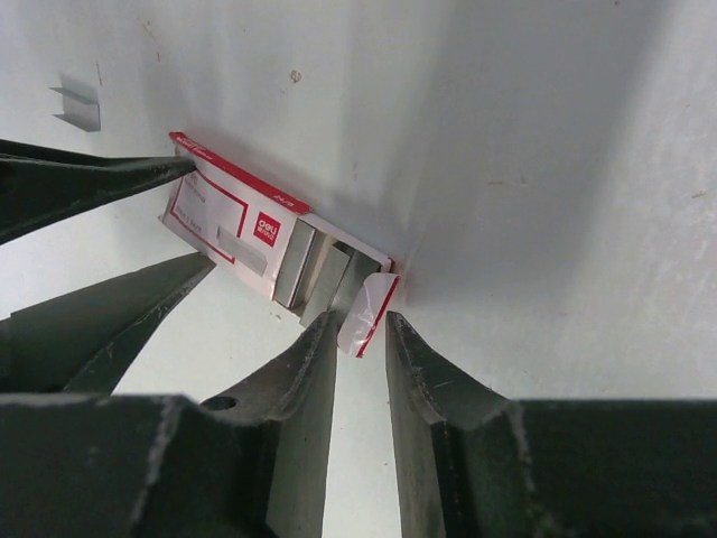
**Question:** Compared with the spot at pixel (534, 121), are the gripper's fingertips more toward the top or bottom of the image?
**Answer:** Bottom

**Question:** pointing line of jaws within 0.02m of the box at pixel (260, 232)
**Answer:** No

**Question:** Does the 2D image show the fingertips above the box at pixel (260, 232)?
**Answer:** No

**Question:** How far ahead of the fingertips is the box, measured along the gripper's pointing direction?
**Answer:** ~0.030m

